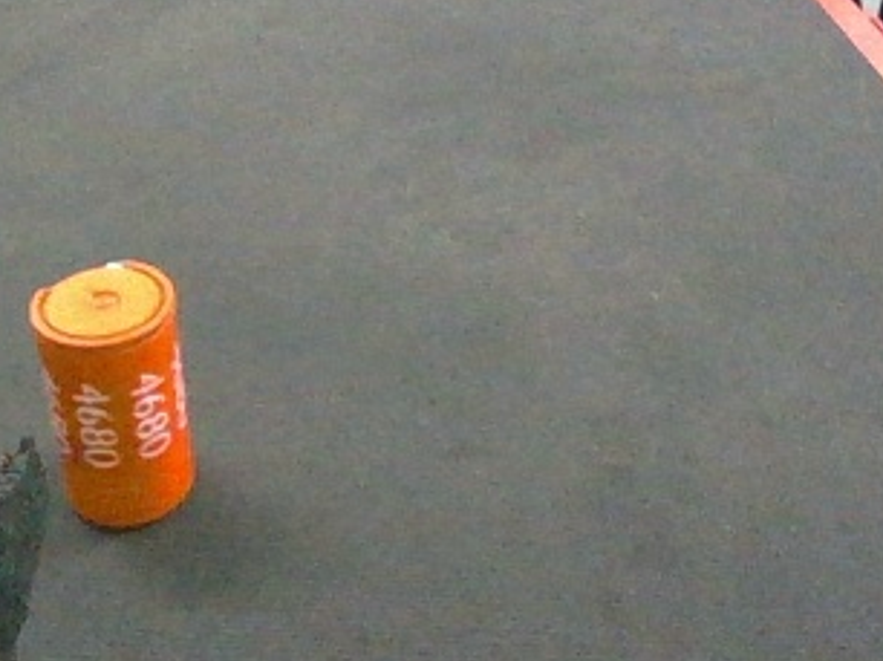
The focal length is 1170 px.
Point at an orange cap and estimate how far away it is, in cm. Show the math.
Position in the image: (116, 394)
Endpoints: (94, 266), (148, 523)
Apparent size = sqrt((148 - 94)^2 + (523 - 266)^2) = 263 px
Real size ≈ 8.9 cm
Depth = focal length * real size / apparent size = 1170 * 8.9 / 263 = 39.6 cm
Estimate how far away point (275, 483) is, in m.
0.414
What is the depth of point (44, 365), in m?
0.361
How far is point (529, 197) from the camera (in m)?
0.604
